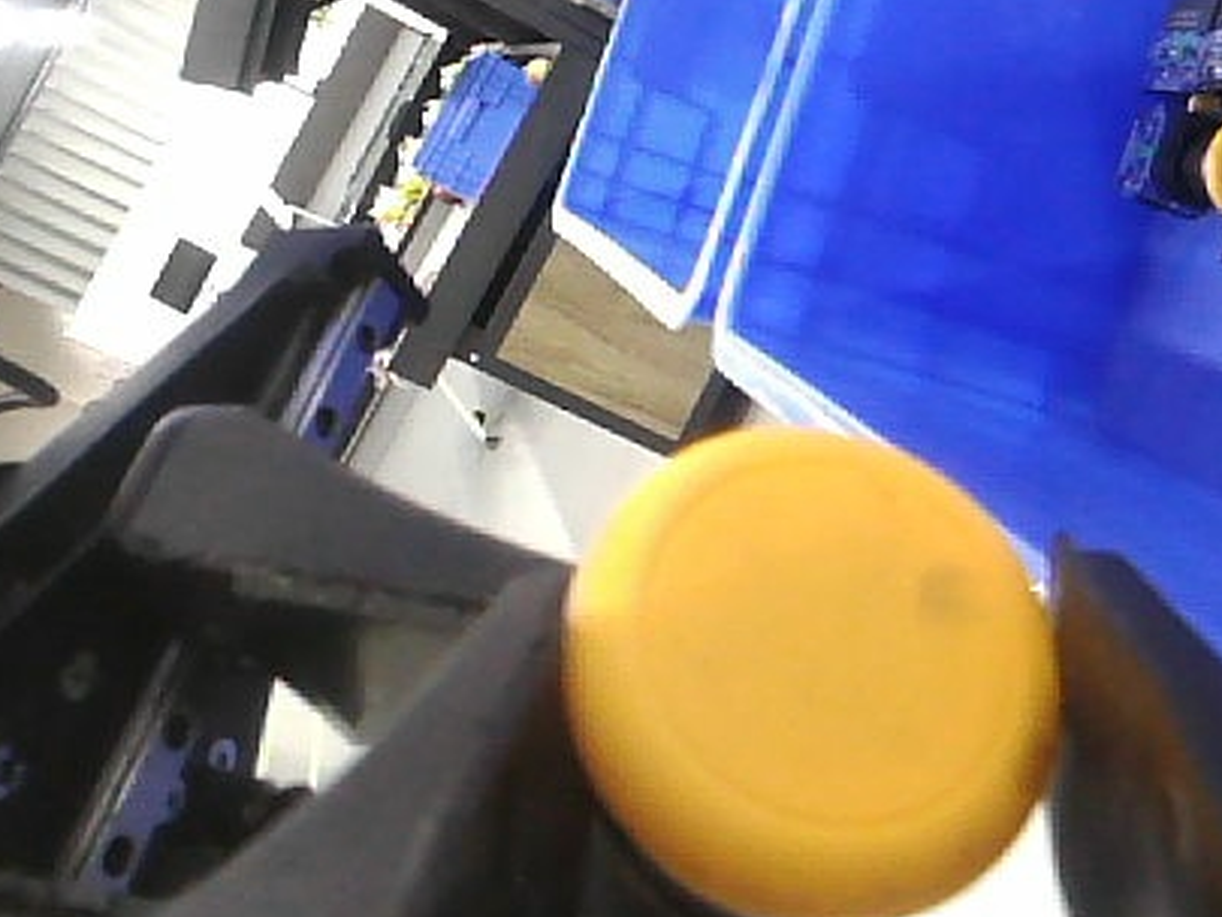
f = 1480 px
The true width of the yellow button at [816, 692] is 1.5 inches.
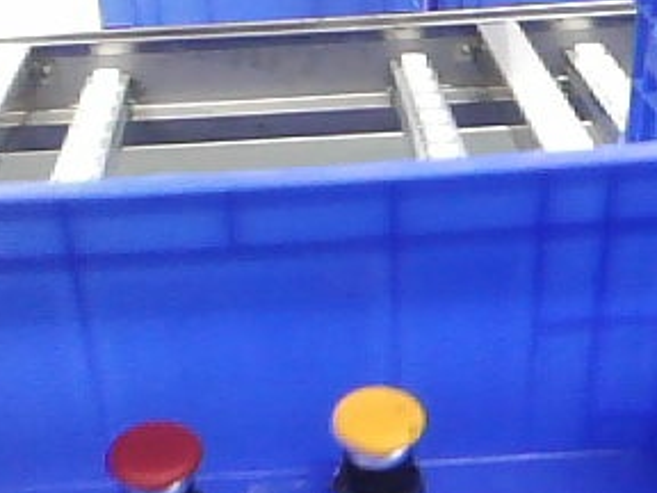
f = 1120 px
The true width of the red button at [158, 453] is 1.5 inches.
